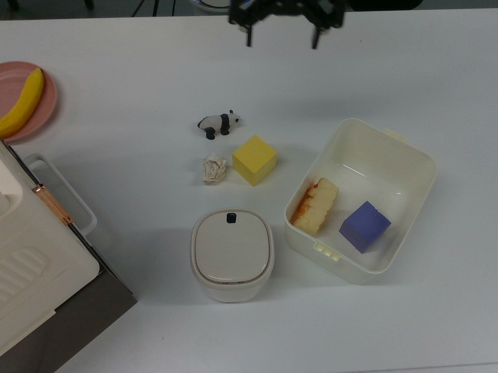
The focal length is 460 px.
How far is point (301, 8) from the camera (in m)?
0.575
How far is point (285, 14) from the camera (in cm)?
59.7
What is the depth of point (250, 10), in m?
0.614
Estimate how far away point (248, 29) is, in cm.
62.2
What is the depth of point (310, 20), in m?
0.597
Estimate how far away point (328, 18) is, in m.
0.613
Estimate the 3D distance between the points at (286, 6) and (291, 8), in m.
0.008
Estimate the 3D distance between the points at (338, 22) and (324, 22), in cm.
1.8
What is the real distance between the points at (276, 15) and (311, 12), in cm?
4.6
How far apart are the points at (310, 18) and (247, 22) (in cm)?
8.2
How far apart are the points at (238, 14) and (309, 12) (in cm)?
9.1
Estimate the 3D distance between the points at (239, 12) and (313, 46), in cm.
12.1
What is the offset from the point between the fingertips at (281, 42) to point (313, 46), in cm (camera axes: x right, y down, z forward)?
4.4, 0.8, -0.6
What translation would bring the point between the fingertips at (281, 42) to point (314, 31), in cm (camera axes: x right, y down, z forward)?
4.4, -0.8, -2.1
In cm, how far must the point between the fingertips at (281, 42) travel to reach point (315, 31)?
5.0
